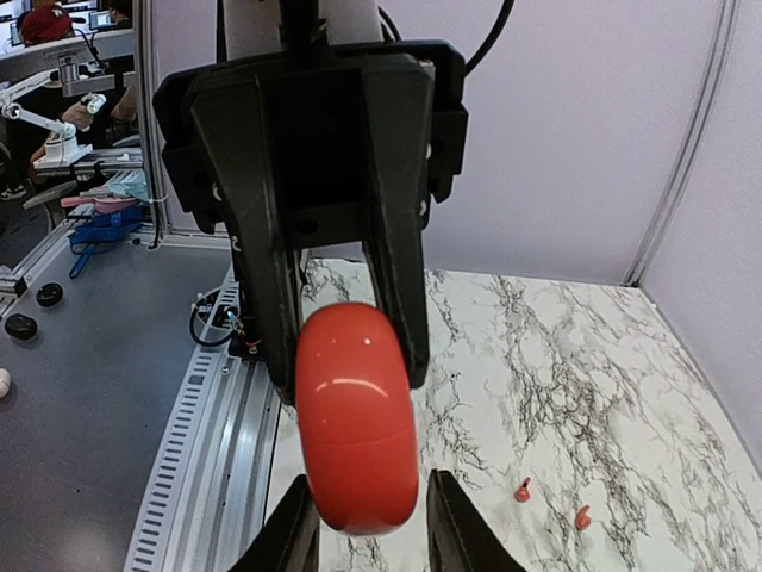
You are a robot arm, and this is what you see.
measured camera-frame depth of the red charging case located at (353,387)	6.6 cm
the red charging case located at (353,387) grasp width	1.9 cm
